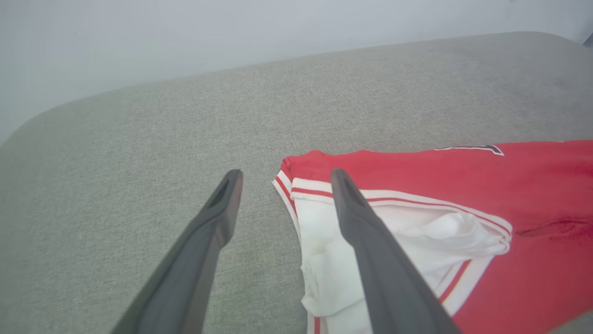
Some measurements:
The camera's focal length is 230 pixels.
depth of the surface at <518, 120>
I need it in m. Estimated at 0.265 m.
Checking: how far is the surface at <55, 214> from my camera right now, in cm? 20.7 cm.
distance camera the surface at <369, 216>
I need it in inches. About 2.9 in from the camera.
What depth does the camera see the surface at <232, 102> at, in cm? Close to 30.5 cm.
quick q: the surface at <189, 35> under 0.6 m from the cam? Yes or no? yes
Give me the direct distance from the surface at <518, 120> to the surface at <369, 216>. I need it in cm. Around 32.0 cm.
